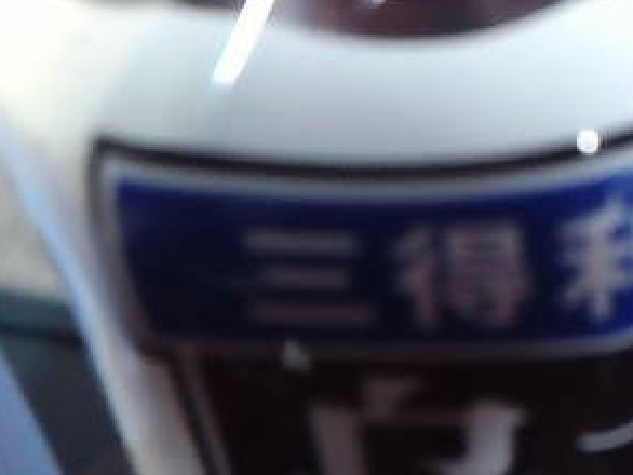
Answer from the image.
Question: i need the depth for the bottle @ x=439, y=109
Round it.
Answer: 5cm.

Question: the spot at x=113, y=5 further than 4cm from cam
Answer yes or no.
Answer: Yes.

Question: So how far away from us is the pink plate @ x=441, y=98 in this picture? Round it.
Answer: No pink plate in this image.

